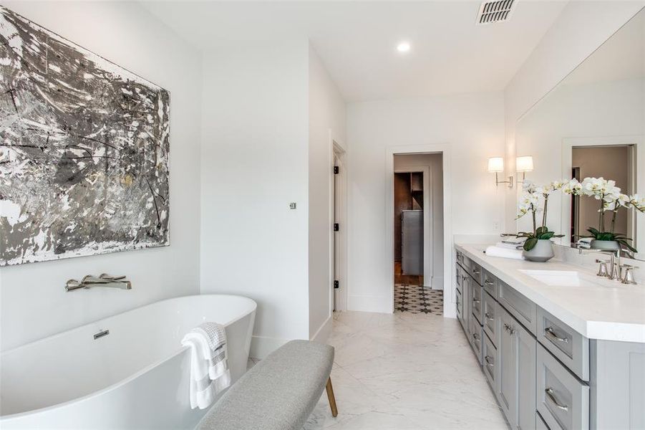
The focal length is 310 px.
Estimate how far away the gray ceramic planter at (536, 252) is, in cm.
222.3
